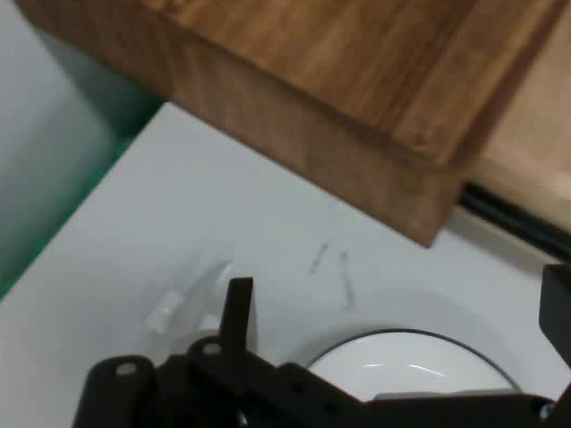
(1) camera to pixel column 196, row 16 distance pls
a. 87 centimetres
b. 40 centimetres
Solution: b
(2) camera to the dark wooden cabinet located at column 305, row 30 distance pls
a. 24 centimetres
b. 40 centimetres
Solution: b
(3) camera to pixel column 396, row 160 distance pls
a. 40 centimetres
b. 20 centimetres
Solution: a
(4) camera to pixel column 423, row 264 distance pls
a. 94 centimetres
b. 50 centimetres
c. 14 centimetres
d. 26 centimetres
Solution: b
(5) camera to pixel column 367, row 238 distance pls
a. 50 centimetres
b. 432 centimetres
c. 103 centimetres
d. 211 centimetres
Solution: a
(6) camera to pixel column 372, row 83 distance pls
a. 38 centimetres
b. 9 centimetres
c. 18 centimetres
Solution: a
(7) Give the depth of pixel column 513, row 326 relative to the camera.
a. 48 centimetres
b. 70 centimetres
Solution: a
